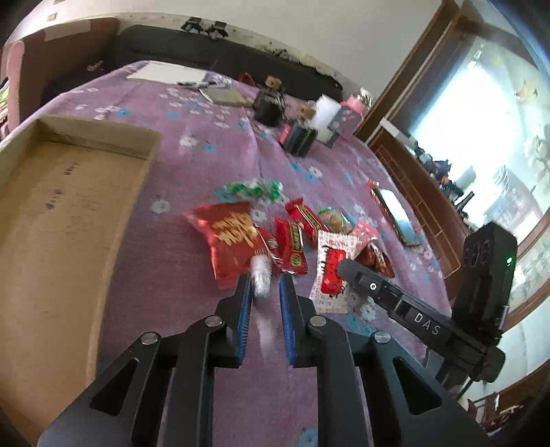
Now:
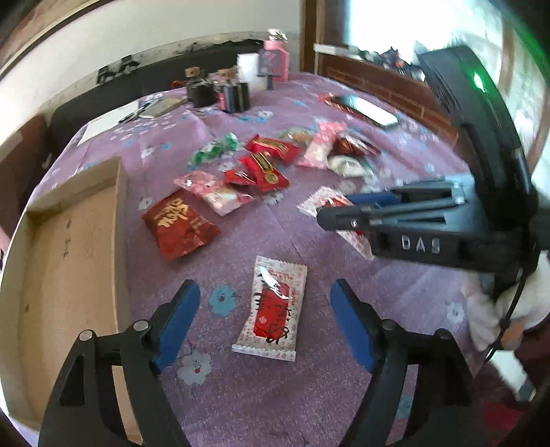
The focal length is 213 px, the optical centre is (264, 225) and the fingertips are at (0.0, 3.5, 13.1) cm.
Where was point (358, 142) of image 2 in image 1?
[381, 256]
